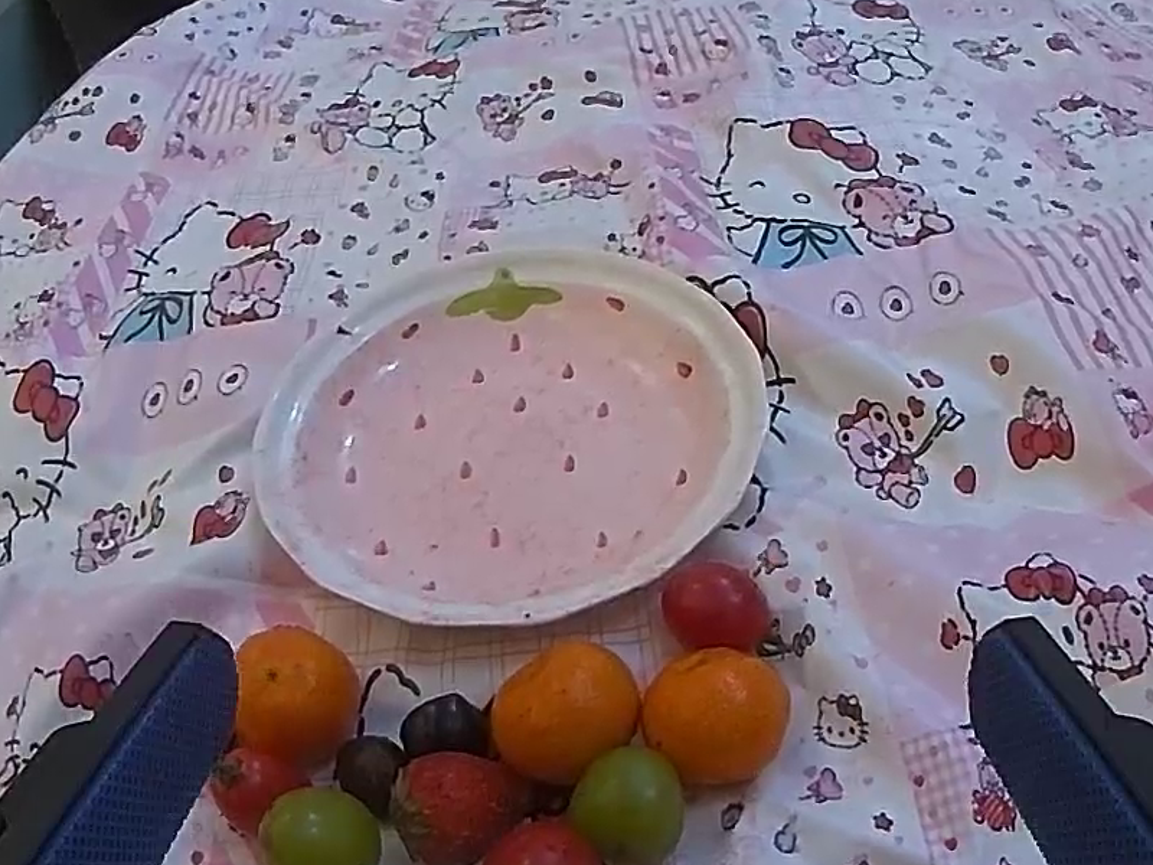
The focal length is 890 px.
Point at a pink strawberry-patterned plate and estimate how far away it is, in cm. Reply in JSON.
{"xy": [508, 440], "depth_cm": 35.9}
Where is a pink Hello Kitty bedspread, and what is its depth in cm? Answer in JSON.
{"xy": [1147, 323], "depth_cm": 32.4}
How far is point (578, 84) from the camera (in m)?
0.566
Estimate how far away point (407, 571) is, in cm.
30.9
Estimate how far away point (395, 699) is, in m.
0.272
